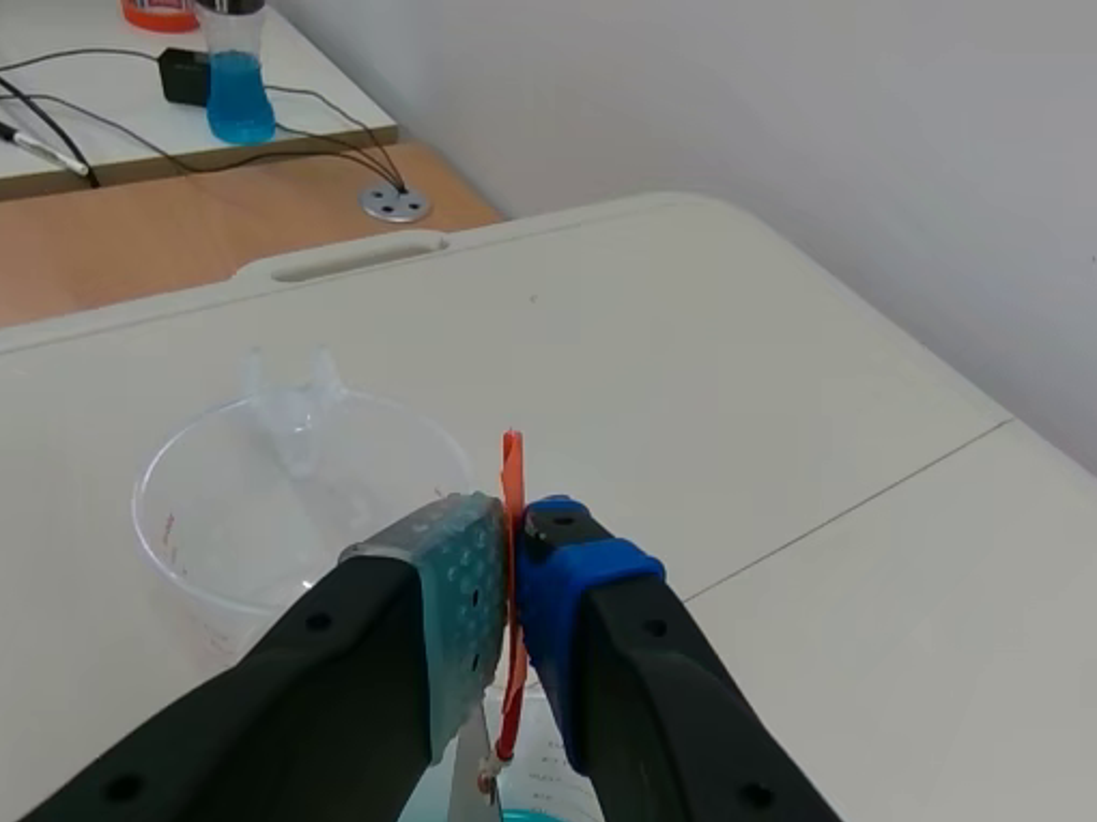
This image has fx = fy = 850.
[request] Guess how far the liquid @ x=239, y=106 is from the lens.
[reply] Approximately 90.5 cm.
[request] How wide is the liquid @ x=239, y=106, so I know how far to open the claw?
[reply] Approximately 6.0 cm.
